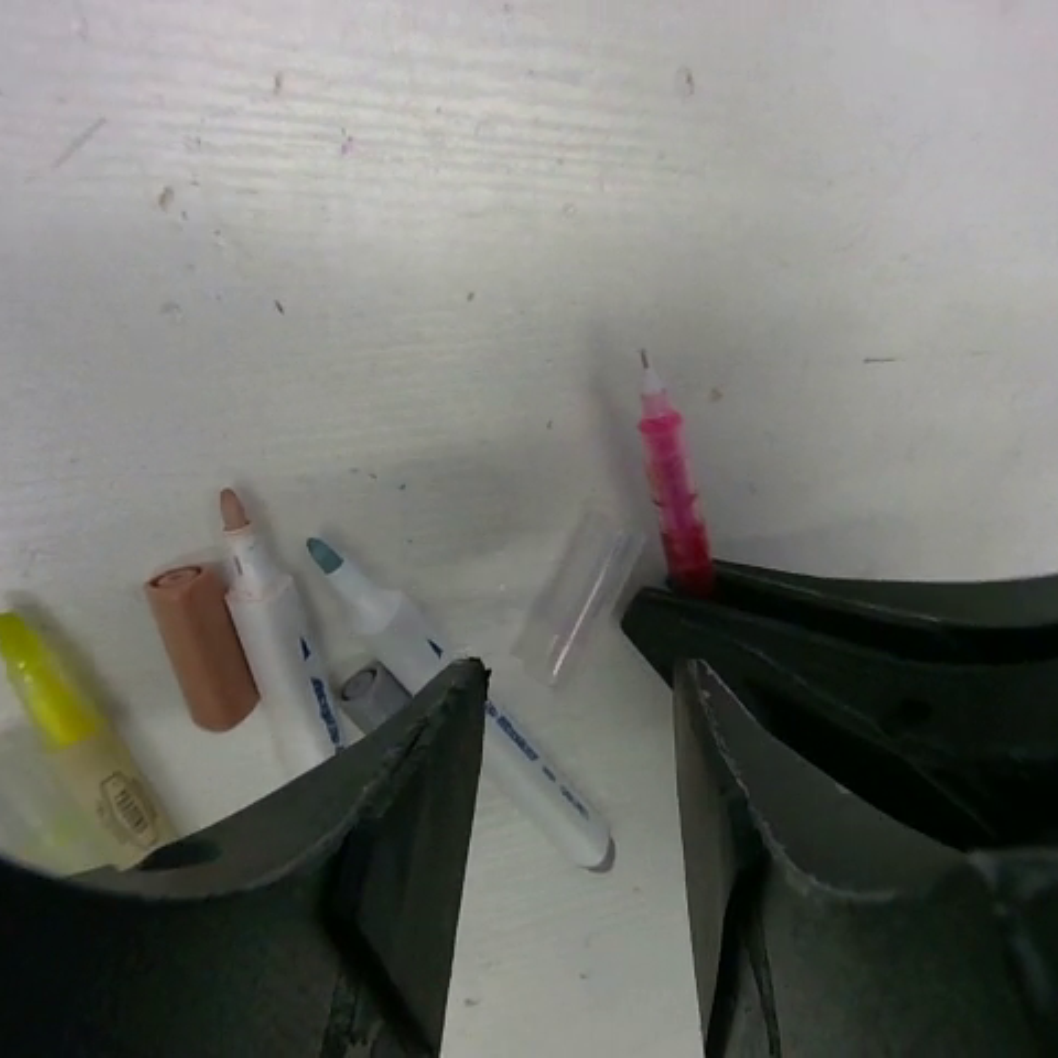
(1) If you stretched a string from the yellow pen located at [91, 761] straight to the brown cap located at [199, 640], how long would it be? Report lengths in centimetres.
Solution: 2.9
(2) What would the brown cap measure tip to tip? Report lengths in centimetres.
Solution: 3.3
